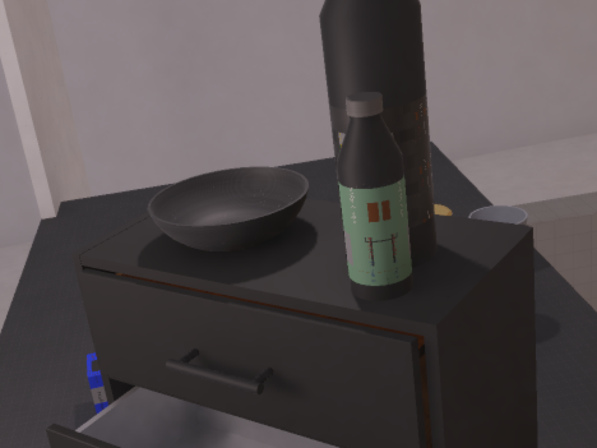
Which of the bowl near (x=230, y=204) and the bottle near (x=374, y=203) is at the greater distance from the camera?

the bowl

Between pixel (x=78, y=406) and pixel (x=410, y=300), which is further from where the shot was taken?

pixel (x=78, y=406)

Which is closest to the camera between pixel (x=362, y=433) and pixel (x=114, y=428)?

pixel (x=362, y=433)

More than 0.87 meters between the camera and pixel (x=310, y=195)? (Y/N)

Y

